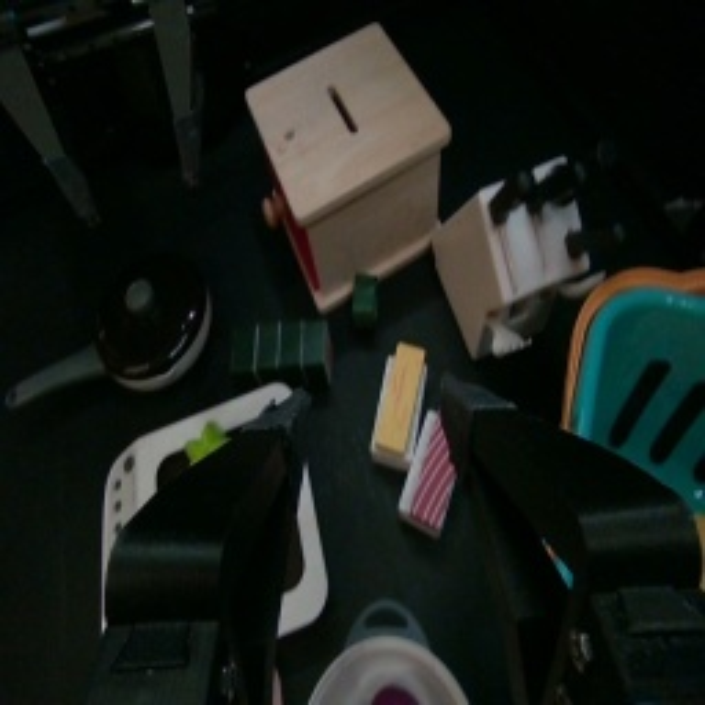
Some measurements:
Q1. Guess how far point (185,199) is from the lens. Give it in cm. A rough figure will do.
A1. 55

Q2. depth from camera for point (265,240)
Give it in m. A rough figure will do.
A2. 0.50

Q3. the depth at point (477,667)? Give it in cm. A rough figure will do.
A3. 30

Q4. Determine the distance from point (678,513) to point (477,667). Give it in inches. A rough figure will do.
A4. 11

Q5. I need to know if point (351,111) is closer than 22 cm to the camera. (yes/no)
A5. No

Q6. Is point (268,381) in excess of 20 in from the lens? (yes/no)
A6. No

